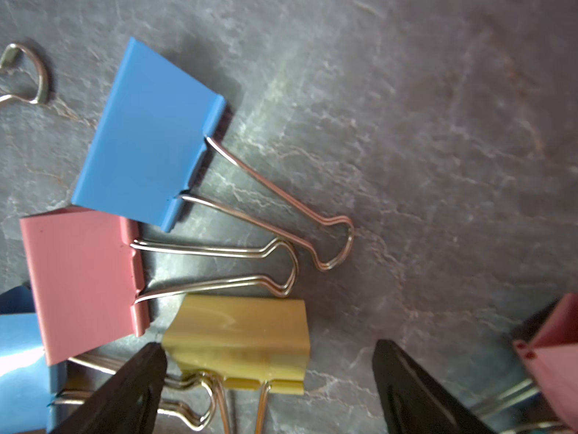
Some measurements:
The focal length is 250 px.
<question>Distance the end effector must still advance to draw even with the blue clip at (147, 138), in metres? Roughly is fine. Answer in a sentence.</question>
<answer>The remaining forward travel before the fingers are even with the blue clip at (147, 138) is 0.02 m.</answer>
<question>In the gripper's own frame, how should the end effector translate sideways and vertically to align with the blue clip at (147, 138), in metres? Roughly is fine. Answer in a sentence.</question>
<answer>The sideways and vertical offset from the gripper's axis to the blue clip at (147, 138) is 0.04 m left and 0.07 m up.</answer>
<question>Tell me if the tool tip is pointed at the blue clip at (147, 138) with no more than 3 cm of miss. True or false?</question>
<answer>false</answer>
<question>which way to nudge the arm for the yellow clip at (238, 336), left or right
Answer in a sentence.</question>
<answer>The lateral correction needed for the yellow clip at (238, 336) is to the left.</answer>
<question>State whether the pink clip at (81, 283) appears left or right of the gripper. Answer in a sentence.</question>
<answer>Relative to the gripper, the pink clip at (81, 283) is on the left.</answer>
